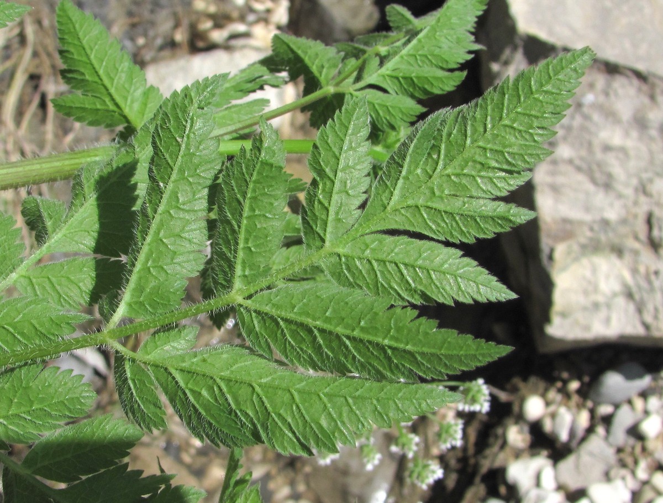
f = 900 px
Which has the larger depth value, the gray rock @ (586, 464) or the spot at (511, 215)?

The gray rock @ (586, 464).

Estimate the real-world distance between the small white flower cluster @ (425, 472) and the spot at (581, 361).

7.8cm.

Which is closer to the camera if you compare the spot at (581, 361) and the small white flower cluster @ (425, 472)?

The small white flower cluster @ (425, 472).

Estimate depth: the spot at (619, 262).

28.2cm.

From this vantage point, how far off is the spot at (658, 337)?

28.5cm.

